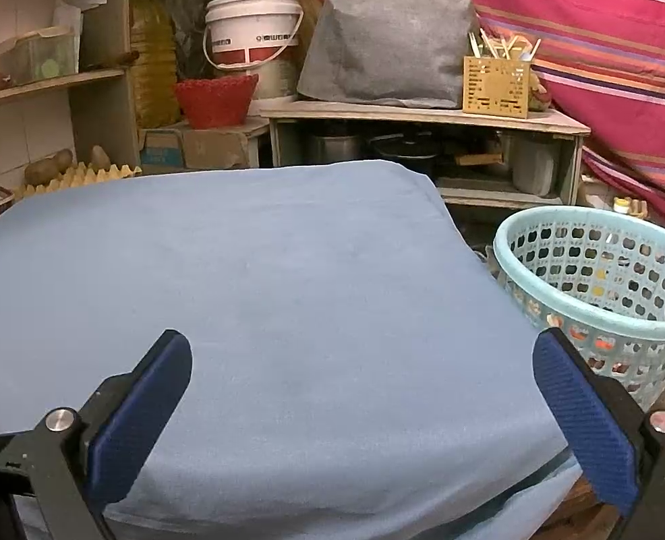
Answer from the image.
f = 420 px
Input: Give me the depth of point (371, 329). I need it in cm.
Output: Looks like 30.0 centimetres.
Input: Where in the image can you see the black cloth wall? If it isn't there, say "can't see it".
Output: can't see it
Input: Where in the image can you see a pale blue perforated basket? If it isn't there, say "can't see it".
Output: (607, 294)
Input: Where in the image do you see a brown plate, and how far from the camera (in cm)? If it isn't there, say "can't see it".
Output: can't see it
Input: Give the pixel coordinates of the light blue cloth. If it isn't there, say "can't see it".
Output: (237, 301)
